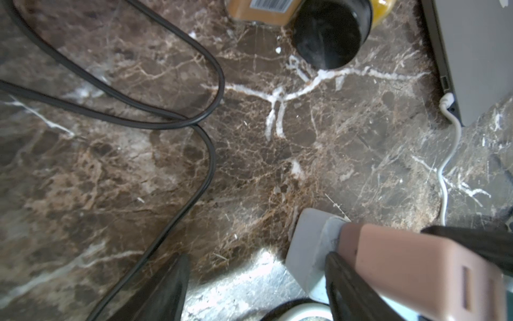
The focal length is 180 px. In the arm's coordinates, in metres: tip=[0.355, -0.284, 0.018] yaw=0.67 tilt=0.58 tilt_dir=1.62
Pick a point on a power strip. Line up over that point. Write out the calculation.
Power strip: at (305, 245)
Going straight down, the gripper lands at: (244, 247)
Gap right in the picture ≈ 0.032 m
Gap up in the picture ≈ 0.002 m
Picture right, in the arm's axes = (cos(yaw), sin(yaw)) = (cos(0.67), sin(0.67)) = (0.784, 0.621)
Picture up, in the arm's axes = (-sin(yaw), cos(yaw)) = (-0.621, 0.784)
Move = gap right × picture right + gap up × picture up = 0.032 × (0.784, 0.621) + 0.002 × (-0.621, 0.784) = (0.024, 0.021) m
Target = tip + move = (0.355, -0.284) + (0.024, 0.021) = (0.379, -0.263) m
Length of the move = √(0.024² + 0.021²) = 0.032 m
Lined up before moving (within 0.02 m)? 0.032 ≥ 0.02, so no
